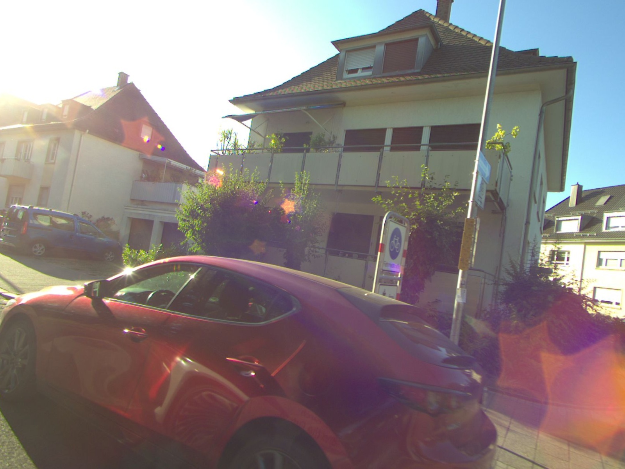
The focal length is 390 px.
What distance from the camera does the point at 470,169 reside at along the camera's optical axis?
8.65 m

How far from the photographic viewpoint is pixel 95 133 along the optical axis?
2431 centimetres

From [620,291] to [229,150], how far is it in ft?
115

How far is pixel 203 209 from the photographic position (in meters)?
10.6

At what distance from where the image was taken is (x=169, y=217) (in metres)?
18.0

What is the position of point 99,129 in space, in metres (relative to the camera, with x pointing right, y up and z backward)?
(-13.42, 6.39, -24.95)

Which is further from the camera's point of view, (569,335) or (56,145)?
(56,145)

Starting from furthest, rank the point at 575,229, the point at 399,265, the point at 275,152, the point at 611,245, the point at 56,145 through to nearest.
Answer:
the point at 575,229 → the point at 611,245 → the point at 56,145 → the point at 275,152 → the point at 399,265

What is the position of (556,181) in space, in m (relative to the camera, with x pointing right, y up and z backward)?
(11.43, 2.38, -17.80)

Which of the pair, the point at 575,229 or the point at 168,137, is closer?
the point at 168,137

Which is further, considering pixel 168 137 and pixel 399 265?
pixel 168 137

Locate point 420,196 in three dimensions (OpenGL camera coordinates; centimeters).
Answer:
(274, 92, -971)

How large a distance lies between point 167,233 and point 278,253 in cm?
913

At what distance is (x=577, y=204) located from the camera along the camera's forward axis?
40585 mm

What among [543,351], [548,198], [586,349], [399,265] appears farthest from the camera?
[548,198]

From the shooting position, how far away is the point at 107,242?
55.4ft

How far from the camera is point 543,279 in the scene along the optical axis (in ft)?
23.5

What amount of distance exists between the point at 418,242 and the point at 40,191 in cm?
2621

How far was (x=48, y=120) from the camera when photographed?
2788cm

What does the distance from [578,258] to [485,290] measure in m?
34.1

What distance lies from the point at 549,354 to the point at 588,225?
125ft

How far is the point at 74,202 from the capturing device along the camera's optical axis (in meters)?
24.0

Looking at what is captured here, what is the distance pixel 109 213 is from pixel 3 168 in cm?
741
